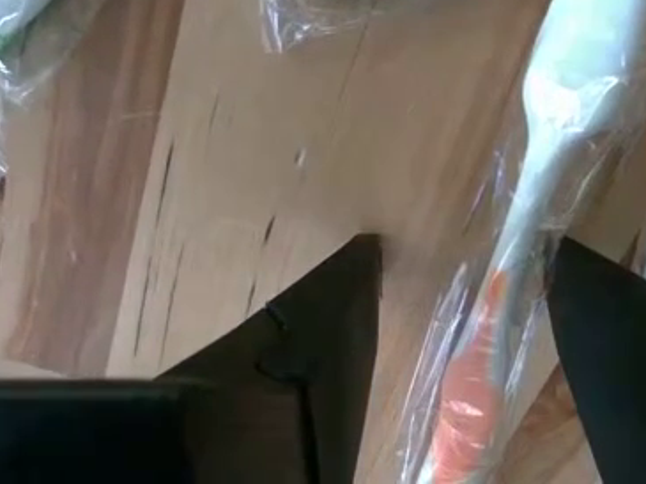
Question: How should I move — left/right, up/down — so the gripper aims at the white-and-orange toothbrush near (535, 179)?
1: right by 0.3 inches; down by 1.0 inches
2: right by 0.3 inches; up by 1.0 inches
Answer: 2

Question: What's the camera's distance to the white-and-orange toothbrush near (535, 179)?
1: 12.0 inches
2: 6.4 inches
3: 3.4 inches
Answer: 3

